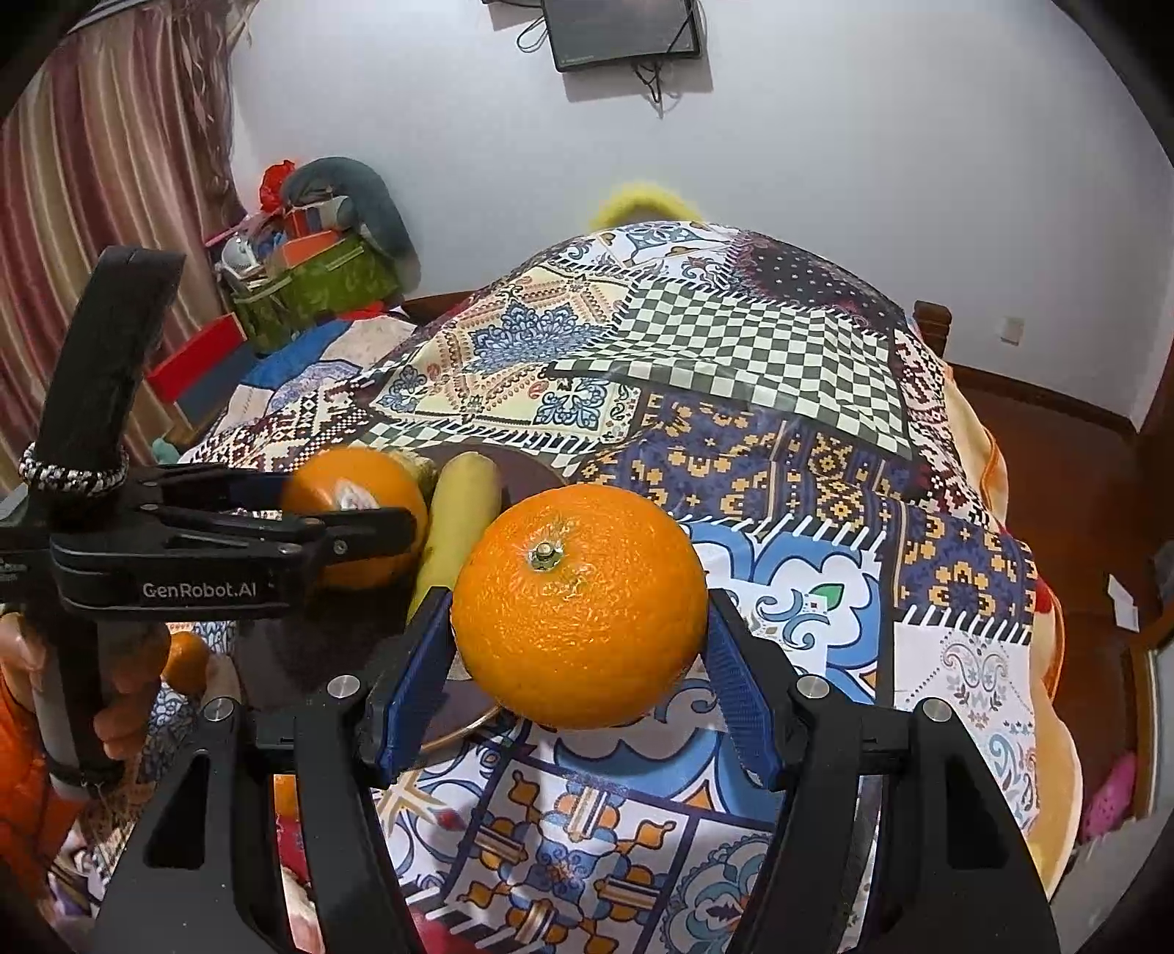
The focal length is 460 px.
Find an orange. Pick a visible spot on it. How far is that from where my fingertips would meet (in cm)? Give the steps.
Where the fingertips would meet: pixel (577, 612), depth ≈ 12.9 cm
Orange: pixel (580, 594), depth ≈ 9.1 cm
Forward = object depth − fingertip depth = 9.1 − 12.9 = -3.8 cm
Right of the fingertips ≈ 0.0 cm
Down from the fingertips ≈ -1.5 cm
Total distance = √(forward² + right² + down²) = √((-3.8)² + 0.0² + (-1.5)²) = 4.1 cm
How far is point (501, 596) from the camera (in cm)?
9.5
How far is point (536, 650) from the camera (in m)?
0.09
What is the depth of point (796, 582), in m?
0.18
